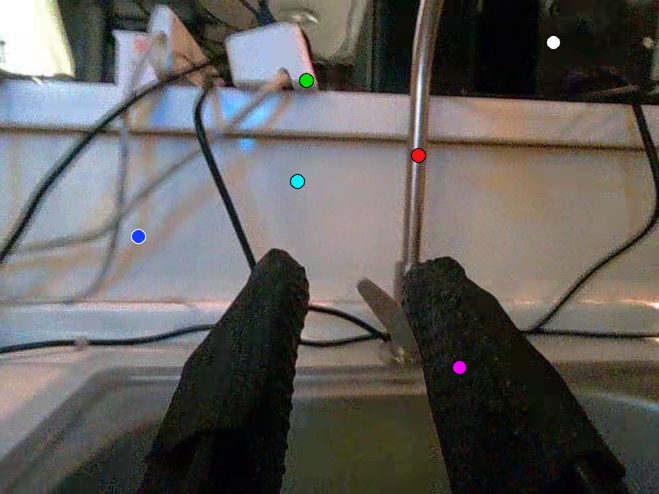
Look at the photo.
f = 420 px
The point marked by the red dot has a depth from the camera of 13.4 in.
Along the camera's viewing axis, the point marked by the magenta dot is 3.0 in out.
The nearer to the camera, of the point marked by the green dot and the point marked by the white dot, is the point marked by the green dot.
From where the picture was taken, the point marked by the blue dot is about 15.0 in away.
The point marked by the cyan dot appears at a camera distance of 15.4 in.
